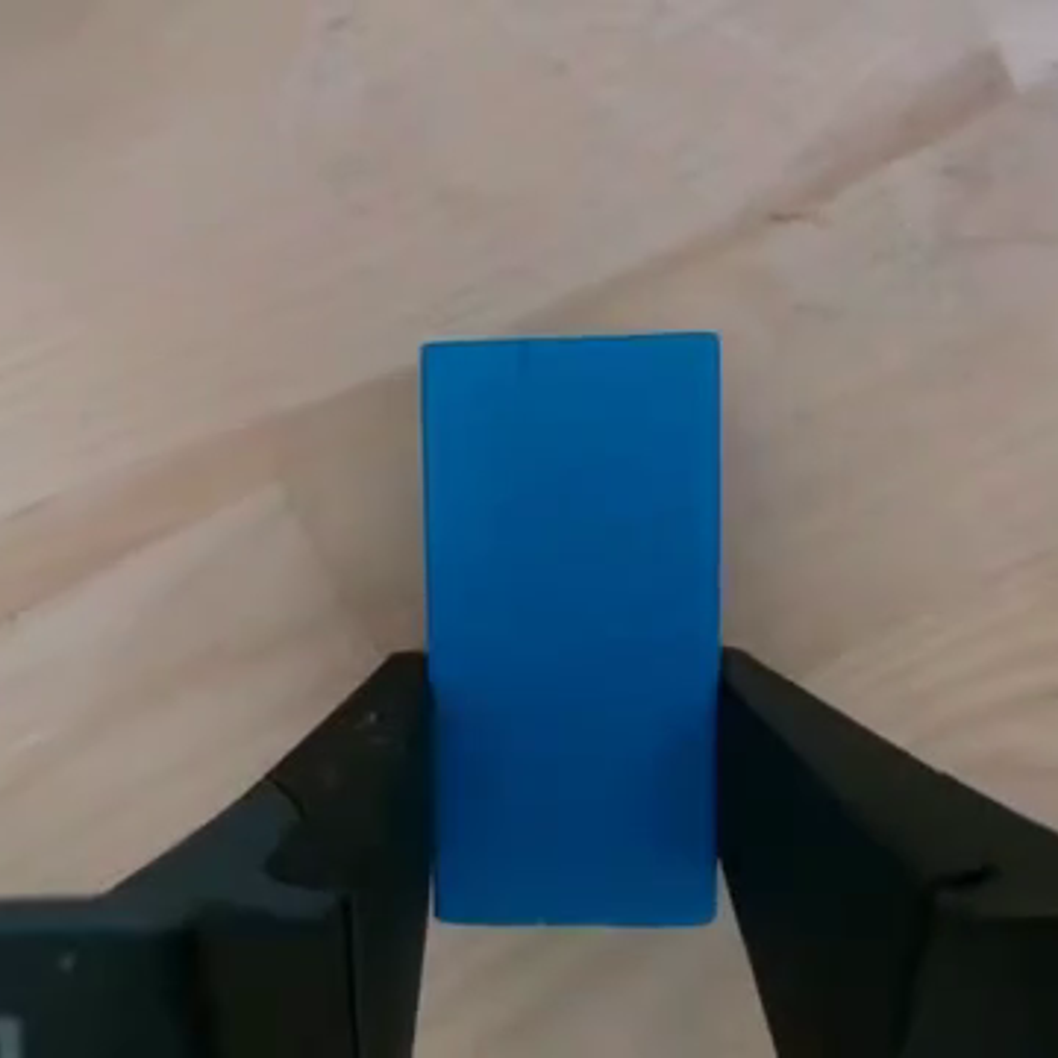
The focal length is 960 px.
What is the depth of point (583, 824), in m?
0.087
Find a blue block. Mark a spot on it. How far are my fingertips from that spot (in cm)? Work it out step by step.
Where the fingertips would meet: at (560, 704), depth ~ 11.0 cm
Blue block: at (571, 421), depth ~ 8.3 cm
Ahead = object depth - fingertip depth = 8.3 - 11.0 = -2.7 cm
Right of the fingertips ~ -0.1 cm
Down from the fingertips ~ -2.9 cm
Total distance = sqrt(ahead**2 + right**2 + down**2) = sqrt((-2.7)**2 + (-0.1)**2 + (-2.9)**2) = 4.0 cm
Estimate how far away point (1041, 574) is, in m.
0.093
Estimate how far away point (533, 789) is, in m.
0.087
